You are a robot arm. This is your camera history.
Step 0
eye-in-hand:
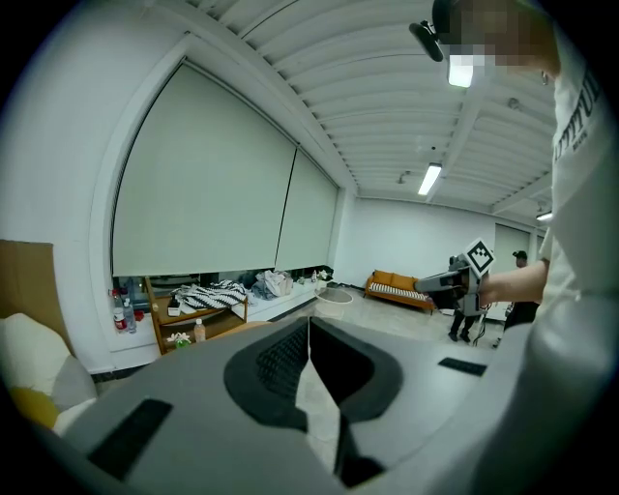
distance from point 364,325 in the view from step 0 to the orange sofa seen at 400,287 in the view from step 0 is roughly 179 centimetres
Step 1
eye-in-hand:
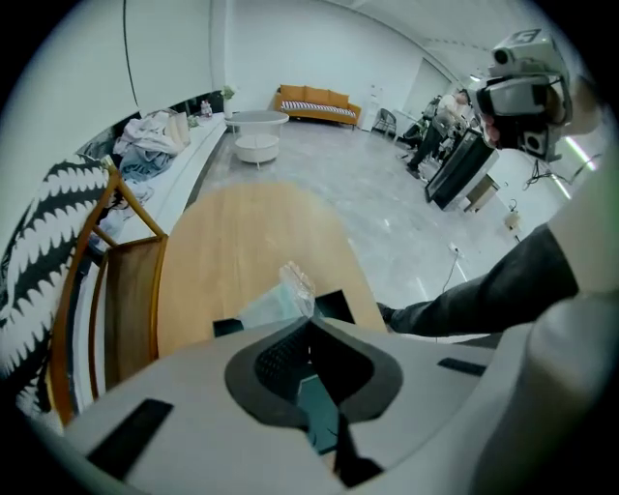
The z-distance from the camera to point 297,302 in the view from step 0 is 229 centimetres.
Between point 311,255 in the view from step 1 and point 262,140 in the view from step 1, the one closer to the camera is point 311,255 in the view from step 1.
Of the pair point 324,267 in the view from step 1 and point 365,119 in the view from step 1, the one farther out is point 365,119 in the view from step 1.
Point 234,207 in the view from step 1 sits 41 centimetres from the camera.
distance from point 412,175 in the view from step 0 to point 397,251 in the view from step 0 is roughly 195 centimetres
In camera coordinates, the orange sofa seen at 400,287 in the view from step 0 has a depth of 324 centimetres.
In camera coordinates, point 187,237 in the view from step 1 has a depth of 33 centimetres.
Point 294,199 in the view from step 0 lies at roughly 210 centimetres from the camera.
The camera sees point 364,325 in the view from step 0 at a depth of 214 centimetres.
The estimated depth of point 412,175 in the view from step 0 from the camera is 250 centimetres.
